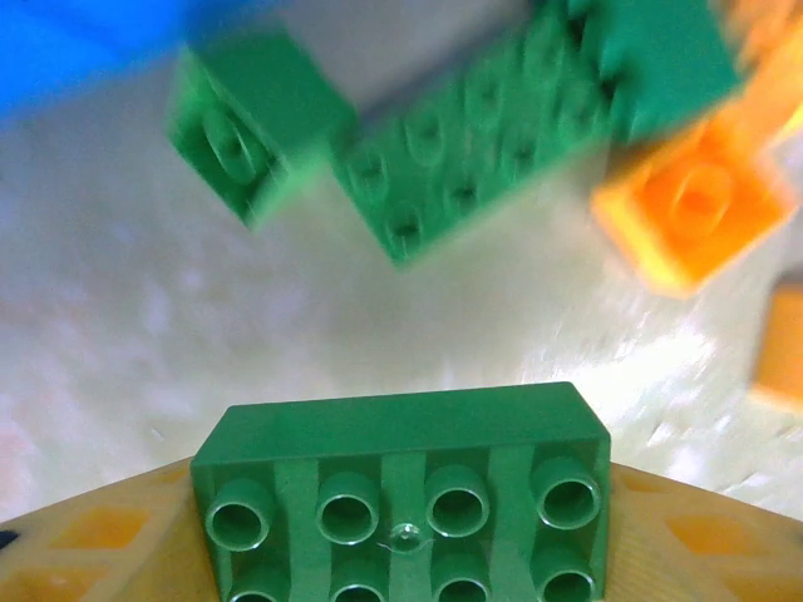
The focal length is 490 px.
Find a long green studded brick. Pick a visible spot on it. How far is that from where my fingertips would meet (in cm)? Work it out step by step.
Where the fingertips would meet: at (407, 454), depth: about 9.5 cm
Long green studded brick: at (525, 109), depth: about 11.6 cm
Ahead = object depth - fingertip depth = 11.6 - 9.5 = 2.1 cm
Right of the fingertips: about 2.8 cm
Down from the fingertips: about -7.5 cm
Total distance = sqrt(ahead^2 + right^2 + down^2) = sqrt(2.1^2 + 2.8^2 + (-7.5)^2) = 8.3 cm
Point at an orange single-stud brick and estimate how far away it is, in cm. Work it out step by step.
Pixel: (698, 201)
Edges: (652, 151), (734, 257)
Size in pixels = sqrt((734 - 652)^2 + (257 - 151)^2) = 134 px
Physical size: about 3.3 cm
Depth = focal length * physical size / size in pixels = 490 * 3.3 / 134 = 12.1 cm
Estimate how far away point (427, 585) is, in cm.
7.6
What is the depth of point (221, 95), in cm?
11.0
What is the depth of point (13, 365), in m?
0.148
